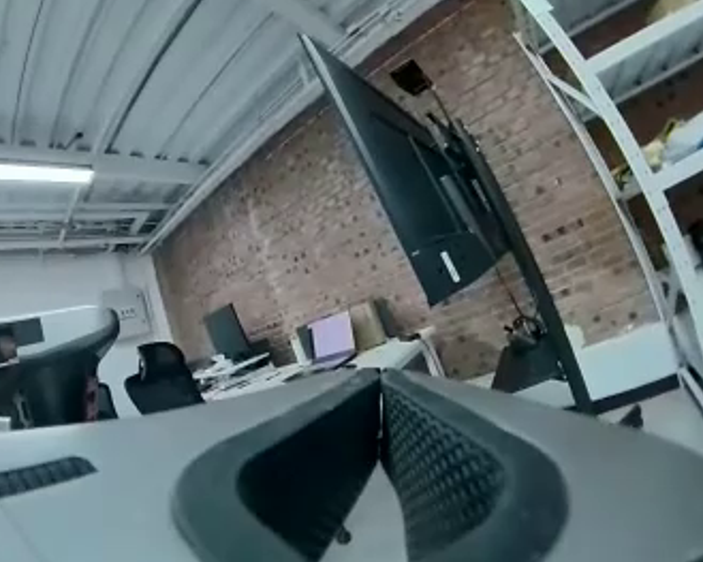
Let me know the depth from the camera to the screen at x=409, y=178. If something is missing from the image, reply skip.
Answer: 0.69 metres
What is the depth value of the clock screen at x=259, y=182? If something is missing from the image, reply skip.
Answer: skip
